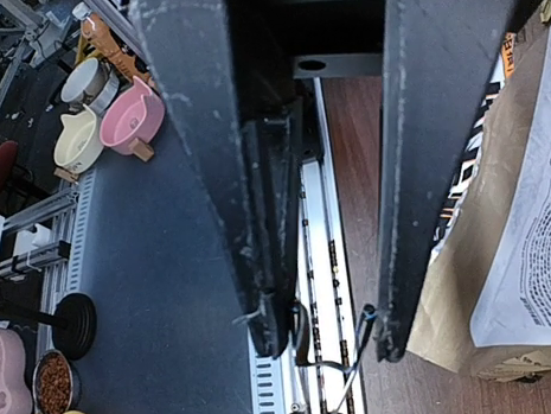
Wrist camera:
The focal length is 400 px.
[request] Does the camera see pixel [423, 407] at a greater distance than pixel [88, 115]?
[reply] No.
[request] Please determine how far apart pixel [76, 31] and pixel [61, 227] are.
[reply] 28.0 inches.
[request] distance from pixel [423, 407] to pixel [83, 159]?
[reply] 27.2 inches.
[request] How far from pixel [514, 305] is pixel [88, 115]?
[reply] 30.6 inches.
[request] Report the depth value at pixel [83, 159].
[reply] 27.9 inches.
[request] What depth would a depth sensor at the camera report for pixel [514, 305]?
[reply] 6.4 inches.
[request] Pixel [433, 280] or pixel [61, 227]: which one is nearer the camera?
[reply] Pixel [433, 280].
